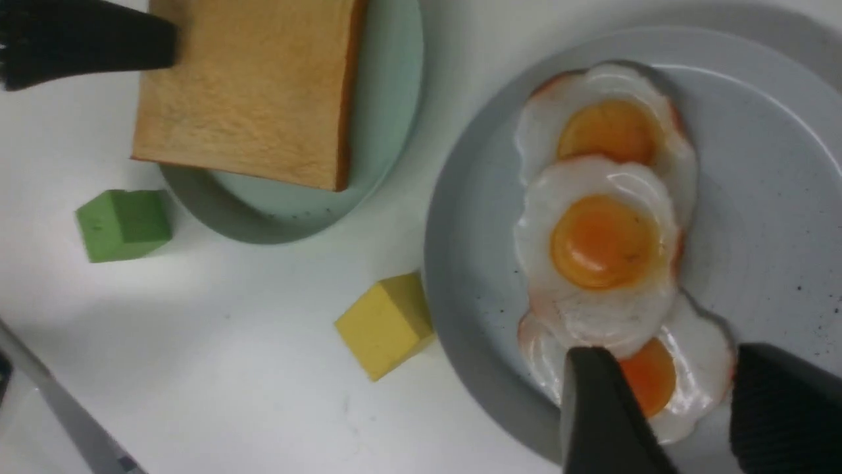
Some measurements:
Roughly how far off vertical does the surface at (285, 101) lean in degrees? 63 degrees.
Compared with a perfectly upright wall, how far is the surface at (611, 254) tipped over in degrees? 73 degrees.
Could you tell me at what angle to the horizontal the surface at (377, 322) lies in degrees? 1 degree.
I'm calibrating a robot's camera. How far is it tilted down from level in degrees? 64 degrees.
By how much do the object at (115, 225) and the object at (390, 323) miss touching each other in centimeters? 14.6cm.
